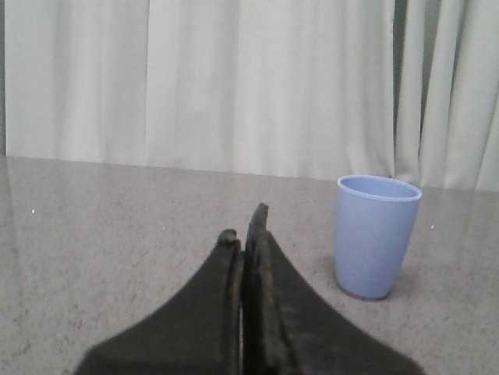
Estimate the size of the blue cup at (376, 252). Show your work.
True size ~ 12.4 cm
Opposite edges: (374, 298), (380, 176)
Size in the image = sqrt((380 - 374)**2 + (298 - 176)**2) = 122 px
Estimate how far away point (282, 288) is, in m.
0.083
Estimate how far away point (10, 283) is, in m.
0.362
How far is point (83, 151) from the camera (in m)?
0.800
